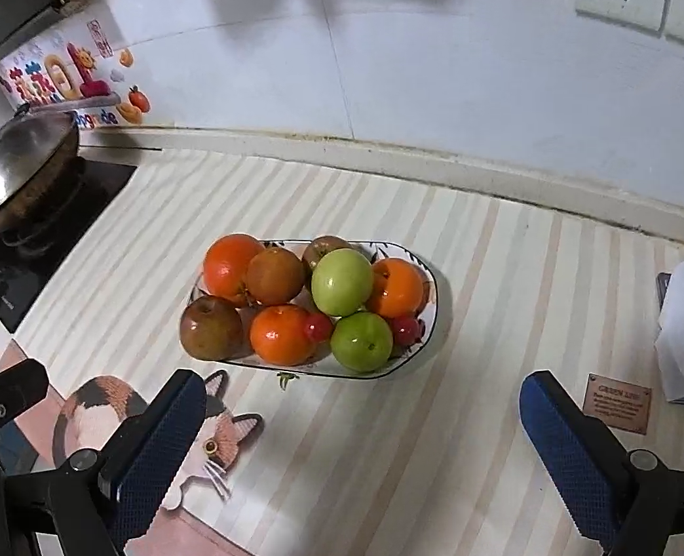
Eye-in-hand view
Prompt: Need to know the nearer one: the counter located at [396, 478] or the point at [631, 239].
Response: counter located at [396, 478]

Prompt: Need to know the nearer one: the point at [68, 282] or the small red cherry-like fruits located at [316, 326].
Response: small red cherry-like fruits located at [316, 326]

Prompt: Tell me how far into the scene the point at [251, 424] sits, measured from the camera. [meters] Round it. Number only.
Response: 0.37

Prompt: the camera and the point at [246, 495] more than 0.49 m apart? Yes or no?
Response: No

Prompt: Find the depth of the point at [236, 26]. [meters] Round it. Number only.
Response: 0.44

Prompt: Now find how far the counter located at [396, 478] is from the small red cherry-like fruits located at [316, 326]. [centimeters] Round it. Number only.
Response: 15

